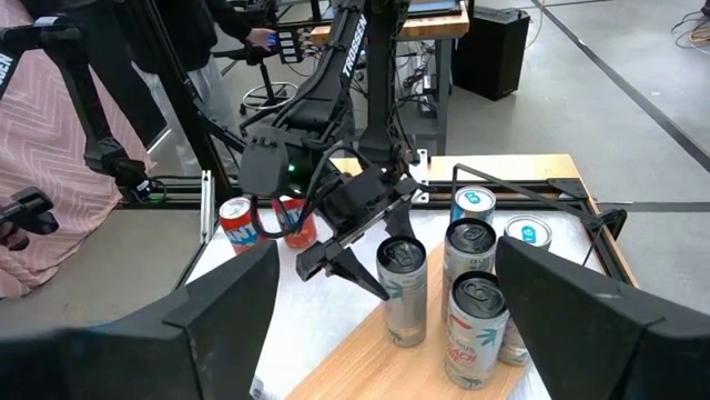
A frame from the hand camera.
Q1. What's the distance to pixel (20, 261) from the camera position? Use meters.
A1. 1.732 m.

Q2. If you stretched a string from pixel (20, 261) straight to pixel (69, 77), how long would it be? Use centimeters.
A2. 164.6 cm.

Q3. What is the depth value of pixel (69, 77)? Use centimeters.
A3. 64.0 cm.

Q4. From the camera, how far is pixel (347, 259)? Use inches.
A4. 16.0 in.

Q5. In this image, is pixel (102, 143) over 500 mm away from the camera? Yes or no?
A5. Yes.

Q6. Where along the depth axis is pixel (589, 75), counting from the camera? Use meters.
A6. 2.834 m.

